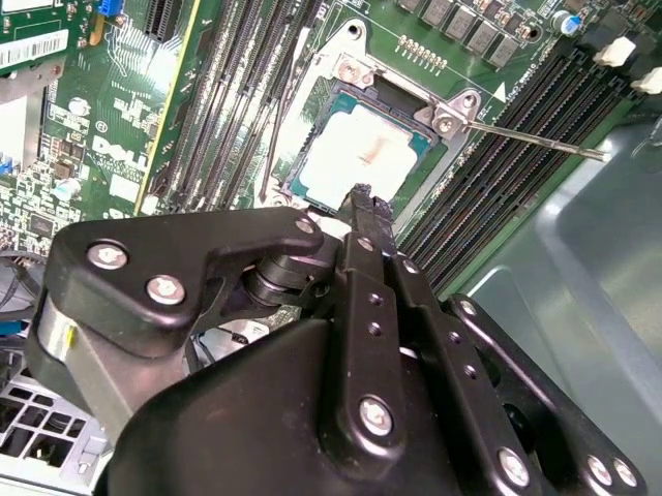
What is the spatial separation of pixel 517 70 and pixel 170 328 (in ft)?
0.54

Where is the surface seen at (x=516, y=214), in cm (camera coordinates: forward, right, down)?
(20.2, 9.3, -1.6)

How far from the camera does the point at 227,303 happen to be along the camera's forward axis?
10.4 centimetres

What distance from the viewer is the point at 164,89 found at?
17.4 cm

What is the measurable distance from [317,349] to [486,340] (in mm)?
52

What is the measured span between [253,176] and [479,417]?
0.499 ft

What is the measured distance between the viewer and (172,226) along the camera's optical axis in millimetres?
85

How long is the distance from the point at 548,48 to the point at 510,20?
20 millimetres

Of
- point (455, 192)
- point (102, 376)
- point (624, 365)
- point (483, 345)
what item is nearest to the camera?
point (102, 376)

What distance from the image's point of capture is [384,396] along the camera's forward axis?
6.6cm

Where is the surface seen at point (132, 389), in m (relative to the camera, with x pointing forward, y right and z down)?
(0.063, -0.031, 0.022)

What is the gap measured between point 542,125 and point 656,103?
0.139 ft

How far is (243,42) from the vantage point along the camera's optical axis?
16.0cm

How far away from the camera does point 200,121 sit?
17.8 cm

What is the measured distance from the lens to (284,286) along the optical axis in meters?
0.11

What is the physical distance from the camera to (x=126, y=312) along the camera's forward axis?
64mm

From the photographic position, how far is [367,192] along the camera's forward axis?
161mm

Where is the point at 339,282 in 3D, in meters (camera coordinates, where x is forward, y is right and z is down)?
(0.099, 0.003, 0.009)

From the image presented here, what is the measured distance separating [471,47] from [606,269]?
100 millimetres

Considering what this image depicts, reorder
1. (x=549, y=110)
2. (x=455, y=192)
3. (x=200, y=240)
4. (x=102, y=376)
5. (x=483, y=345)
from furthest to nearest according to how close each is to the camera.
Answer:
(x=455, y=192), (x=549, y=110), (x=483, y=345), (x=200, y=240), (x=102, y=376)

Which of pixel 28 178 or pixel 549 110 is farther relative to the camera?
pixel 28 178

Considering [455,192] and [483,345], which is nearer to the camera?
[483,345]

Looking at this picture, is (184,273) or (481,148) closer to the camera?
(184,273)
